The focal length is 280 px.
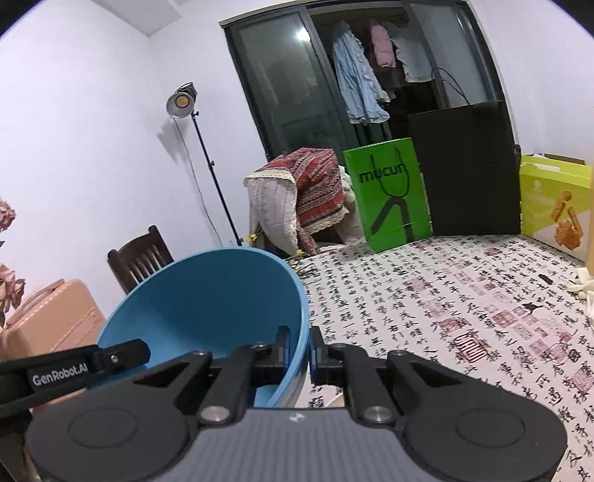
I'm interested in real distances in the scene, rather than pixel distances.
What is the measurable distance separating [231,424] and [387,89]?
124.23 inches

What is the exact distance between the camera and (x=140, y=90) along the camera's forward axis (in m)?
1.35

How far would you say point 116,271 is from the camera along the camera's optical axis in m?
0.91

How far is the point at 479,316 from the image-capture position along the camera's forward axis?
0.37 meters

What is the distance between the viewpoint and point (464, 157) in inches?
21.30

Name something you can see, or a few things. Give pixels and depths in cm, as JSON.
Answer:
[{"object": "green bag", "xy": [388, 193], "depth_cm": 65.2}, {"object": "worktop", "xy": [463, 296], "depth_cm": 42.8}]

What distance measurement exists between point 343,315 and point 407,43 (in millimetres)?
3165

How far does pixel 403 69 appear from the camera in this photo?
2289 mm

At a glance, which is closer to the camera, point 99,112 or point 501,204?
point 501,204

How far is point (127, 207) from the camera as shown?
1.12 meters

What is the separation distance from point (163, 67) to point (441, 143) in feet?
7.12

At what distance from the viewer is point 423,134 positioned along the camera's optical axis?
0.58m

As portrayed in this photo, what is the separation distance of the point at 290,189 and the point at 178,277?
3.316 ft

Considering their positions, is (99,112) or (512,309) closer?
(512,309)

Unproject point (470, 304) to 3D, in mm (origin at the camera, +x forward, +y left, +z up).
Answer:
(404, -295, -63)

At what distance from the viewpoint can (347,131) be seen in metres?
1.96

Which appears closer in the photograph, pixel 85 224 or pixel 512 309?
pixel 512 309

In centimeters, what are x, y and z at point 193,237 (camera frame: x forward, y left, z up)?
(179.7, 71.6, 20.9)
